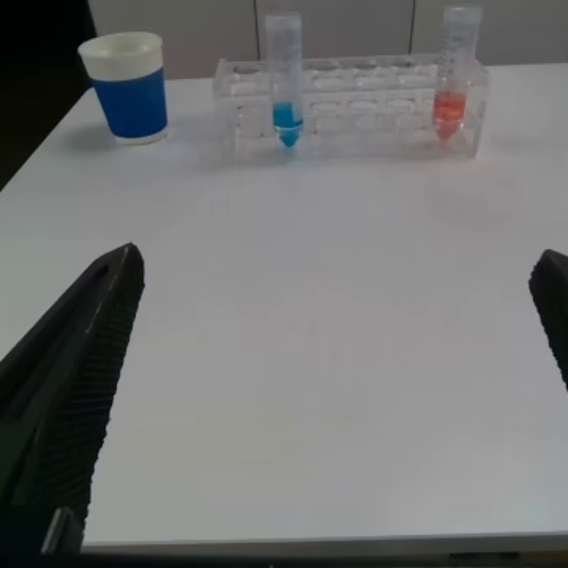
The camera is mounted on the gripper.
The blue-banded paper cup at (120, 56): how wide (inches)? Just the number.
2.4
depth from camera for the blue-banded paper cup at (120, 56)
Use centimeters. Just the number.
45.6
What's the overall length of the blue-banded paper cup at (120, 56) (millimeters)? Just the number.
105
